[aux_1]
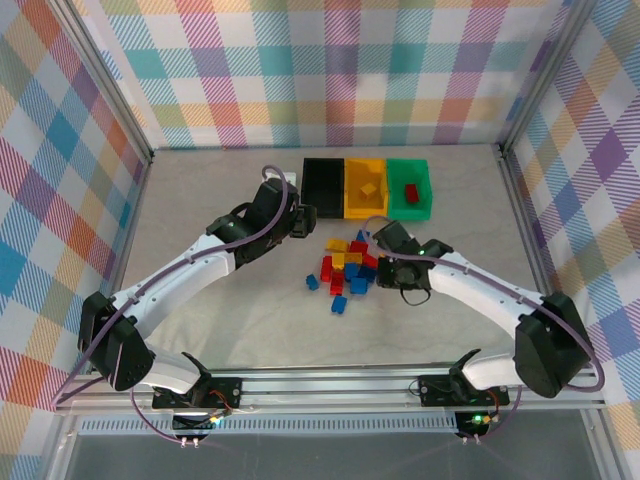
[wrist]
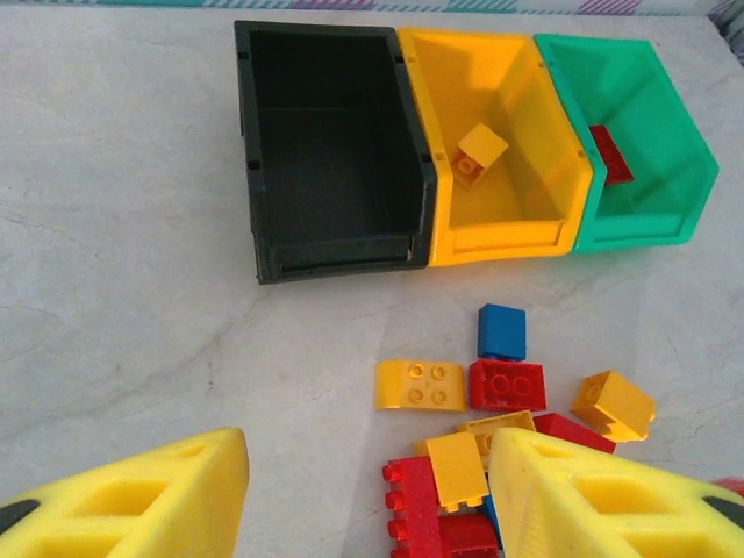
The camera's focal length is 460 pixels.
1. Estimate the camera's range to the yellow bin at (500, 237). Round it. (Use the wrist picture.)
34 cm
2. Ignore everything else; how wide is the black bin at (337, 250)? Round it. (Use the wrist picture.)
12 cm
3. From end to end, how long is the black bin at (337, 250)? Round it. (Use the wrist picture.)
18 cm
